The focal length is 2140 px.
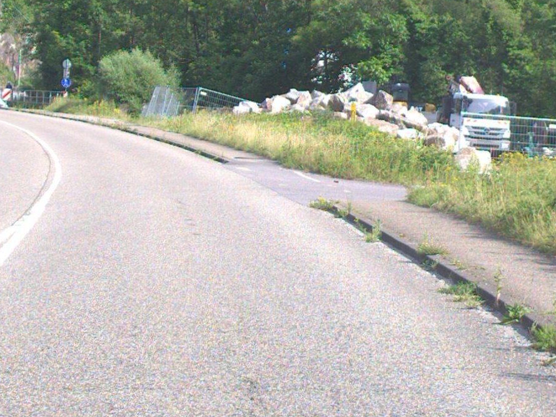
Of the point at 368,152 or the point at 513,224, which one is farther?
the point at 368,152

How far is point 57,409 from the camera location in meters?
11.1

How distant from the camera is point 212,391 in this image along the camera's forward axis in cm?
1190

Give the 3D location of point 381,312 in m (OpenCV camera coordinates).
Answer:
(0.79, 0.79, 16.46)

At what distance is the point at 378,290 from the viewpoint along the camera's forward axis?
18451 mm

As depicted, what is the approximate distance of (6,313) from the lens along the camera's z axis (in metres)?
16.0

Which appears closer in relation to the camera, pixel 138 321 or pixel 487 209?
pixel 138 321

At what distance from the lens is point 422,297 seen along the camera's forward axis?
17.8 m

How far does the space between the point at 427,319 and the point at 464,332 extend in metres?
1.02

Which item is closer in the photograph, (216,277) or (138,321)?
(138,321)

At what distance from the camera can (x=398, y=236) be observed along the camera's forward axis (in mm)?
25147

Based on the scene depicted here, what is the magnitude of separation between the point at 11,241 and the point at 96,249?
1.29 m

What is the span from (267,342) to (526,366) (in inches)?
77.6

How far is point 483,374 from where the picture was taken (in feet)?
42.0

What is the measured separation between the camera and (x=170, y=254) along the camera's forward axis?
22341mm

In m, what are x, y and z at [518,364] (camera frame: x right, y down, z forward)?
(1.48, 0.96, 13.23)

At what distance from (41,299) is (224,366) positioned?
4476 millimetres

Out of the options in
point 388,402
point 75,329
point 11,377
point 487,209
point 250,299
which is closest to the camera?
point 388,402

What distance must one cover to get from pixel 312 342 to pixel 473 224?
13.0 m

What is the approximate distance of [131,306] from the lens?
54.4 feet

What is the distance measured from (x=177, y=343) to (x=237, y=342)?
0.40m

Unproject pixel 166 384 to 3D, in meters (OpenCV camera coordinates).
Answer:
(-0.63, 0.98, 12.09)

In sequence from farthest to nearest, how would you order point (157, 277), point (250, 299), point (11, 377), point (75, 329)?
point (157, 277), point (250, 299), point (75, 329), point (11, 377)
